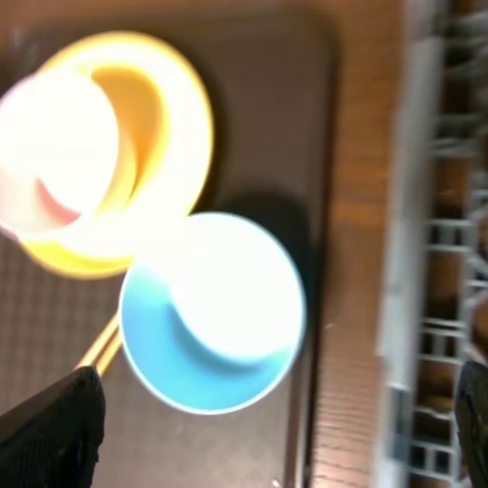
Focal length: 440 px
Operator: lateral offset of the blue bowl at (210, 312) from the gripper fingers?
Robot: Left 4 centimeters.
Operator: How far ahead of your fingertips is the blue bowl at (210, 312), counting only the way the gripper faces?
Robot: ~19 centimeters.
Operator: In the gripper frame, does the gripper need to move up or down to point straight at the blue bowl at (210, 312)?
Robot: Down.
